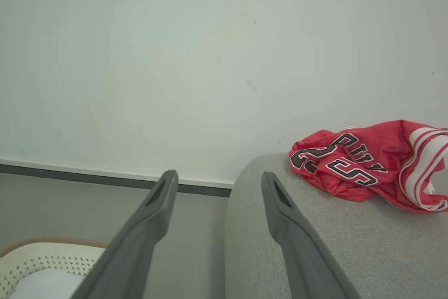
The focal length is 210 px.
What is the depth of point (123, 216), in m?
0.70
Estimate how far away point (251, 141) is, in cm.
72.0
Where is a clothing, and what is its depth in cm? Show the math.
Position in the image: (380, 159)
Edge pixels: (295, 144), (435, 171)
Size in the image = sqrt((435 - 295)^2 + (171 - 144)^2) = 143 px
Real size: about 20.7 cm
Depth = focal length * real size / size in the image = 210 * 20.7 / 143 = 30.4 cm
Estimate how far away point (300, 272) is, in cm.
6.6
